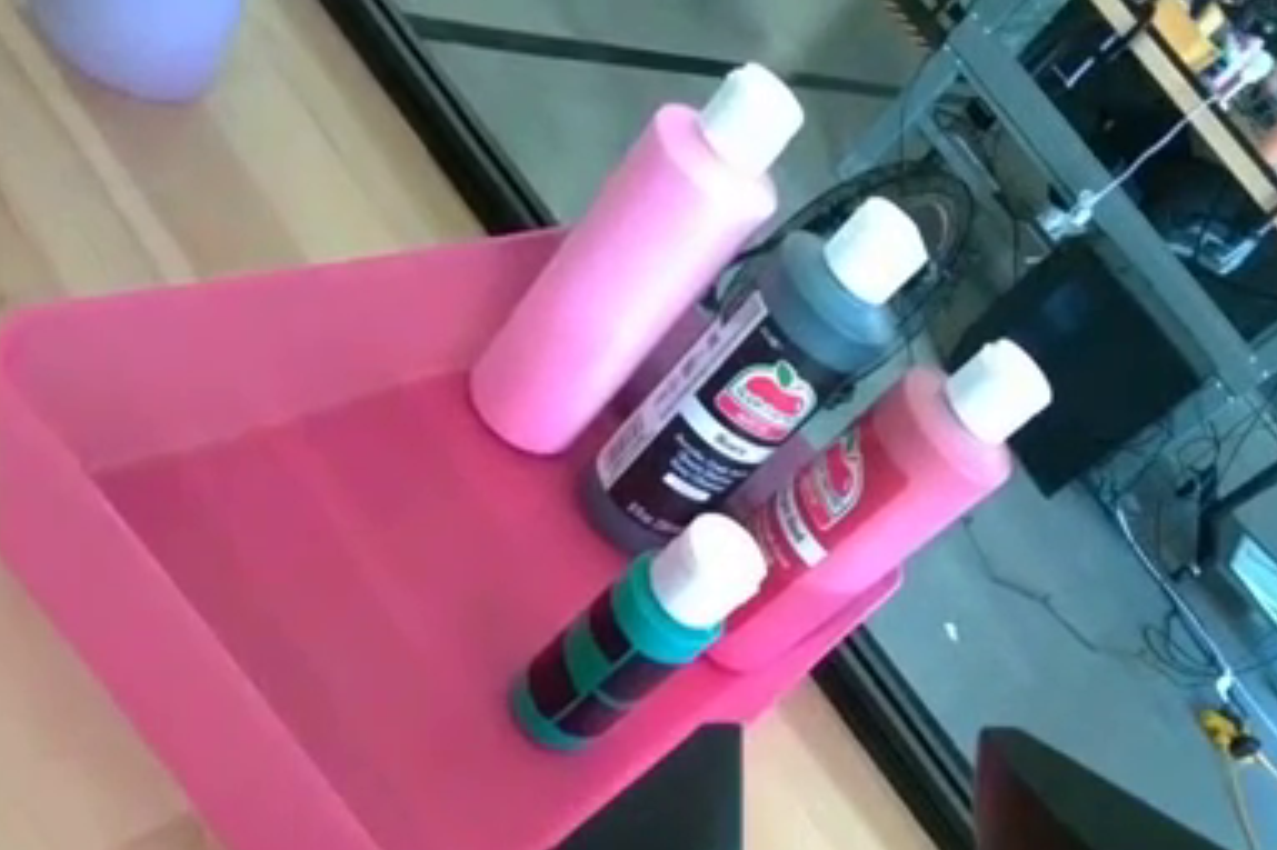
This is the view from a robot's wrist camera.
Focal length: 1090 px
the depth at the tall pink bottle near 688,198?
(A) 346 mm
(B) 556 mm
(A) 346 mm
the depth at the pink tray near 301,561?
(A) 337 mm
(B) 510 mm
(A) 337 mm
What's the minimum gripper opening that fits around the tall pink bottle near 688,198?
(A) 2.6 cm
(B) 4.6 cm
(B) 4.6 cm
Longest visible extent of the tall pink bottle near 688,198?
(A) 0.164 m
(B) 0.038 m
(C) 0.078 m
(A) 0.164 m
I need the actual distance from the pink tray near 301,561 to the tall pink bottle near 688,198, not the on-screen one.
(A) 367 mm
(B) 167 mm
(B) 167 mm
